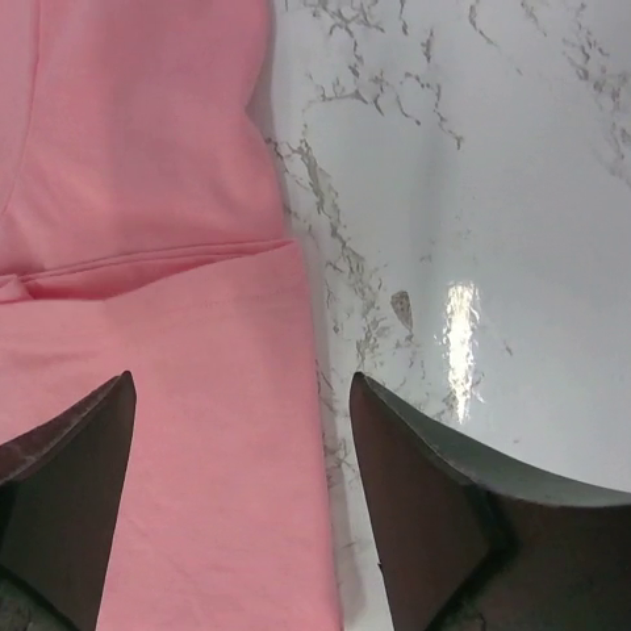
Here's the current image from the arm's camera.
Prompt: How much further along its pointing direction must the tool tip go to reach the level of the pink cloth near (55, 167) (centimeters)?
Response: 10.3

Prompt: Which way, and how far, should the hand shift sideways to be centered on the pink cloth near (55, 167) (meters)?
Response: left: 0.076

